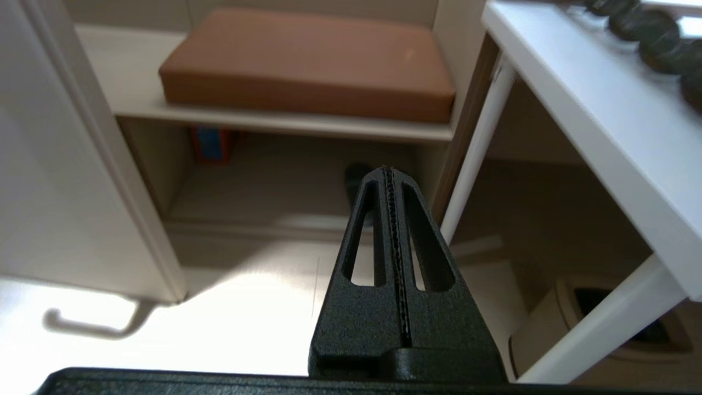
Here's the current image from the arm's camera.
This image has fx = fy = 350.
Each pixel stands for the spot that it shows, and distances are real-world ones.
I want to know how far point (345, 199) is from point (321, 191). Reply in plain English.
About 8.7 centimeters, straight-line.
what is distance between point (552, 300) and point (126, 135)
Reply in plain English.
It's about 103.0 centimeters.
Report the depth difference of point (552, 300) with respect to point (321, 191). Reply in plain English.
Depth difference is -41.4 centimeters.
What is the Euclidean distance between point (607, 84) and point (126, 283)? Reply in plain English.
I'd say 103.0 centimeters.
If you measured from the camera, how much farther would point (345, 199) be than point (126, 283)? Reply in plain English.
Point (345, 199) is farther by 26.7 centimeters.
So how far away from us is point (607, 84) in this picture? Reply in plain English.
Point (607, 84) sits about 38.7 centimeters away.
